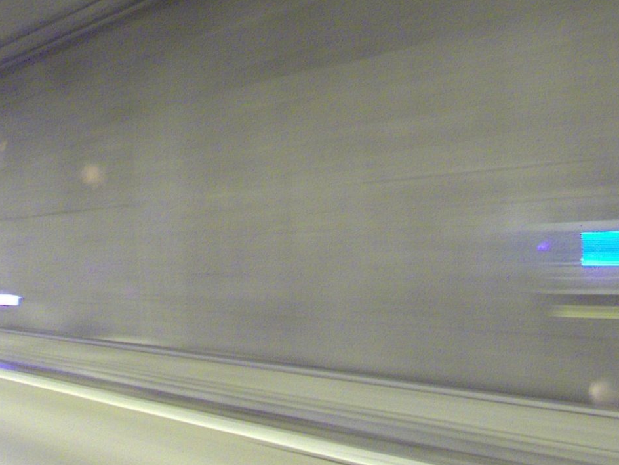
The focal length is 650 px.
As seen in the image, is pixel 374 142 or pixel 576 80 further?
pixel 374 142

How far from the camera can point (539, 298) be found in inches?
226

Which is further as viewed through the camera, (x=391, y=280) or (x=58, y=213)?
(x=58, y=213)

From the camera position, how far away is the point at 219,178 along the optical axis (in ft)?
26.7

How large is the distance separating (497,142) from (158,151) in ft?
15.5

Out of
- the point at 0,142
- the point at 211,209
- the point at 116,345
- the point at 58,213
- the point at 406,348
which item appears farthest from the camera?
the point at 0,142

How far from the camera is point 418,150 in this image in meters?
6.39

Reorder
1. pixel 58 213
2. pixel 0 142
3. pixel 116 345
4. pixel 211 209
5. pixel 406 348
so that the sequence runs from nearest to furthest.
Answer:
pixel 406 348 < pixel 211 209 < pixel 116 345 < pixel 58 213 < pixel 0 142

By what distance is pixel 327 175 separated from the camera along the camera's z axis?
7.15 m

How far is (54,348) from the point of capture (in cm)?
1000

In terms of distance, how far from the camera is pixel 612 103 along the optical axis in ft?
17.6

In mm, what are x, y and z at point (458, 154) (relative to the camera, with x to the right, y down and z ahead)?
(1380, -702, 6213)

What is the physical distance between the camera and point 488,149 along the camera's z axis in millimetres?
6013

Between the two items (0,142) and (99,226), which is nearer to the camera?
(99,226)

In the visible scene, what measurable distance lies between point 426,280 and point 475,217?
766 millimetres

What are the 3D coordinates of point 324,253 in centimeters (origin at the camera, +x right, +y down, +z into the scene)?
(16, 23, 715)

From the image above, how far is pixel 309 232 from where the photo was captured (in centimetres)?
730

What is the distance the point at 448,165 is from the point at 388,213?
77 cm

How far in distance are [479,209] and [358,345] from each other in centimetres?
188

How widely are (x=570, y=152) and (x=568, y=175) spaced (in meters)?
0.18

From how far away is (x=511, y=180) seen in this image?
590 cm

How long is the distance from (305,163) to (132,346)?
4.04m

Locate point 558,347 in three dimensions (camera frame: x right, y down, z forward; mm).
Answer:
(2114, 956, 5656)
